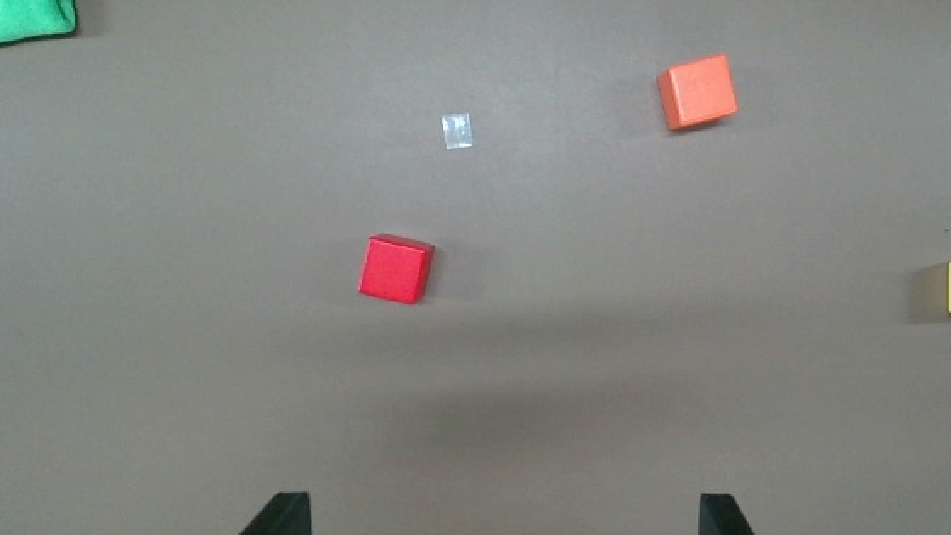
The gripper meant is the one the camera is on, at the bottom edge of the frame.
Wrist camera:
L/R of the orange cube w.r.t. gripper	Right.
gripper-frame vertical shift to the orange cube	Up 0.166m.
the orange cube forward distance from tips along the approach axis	0.396m.
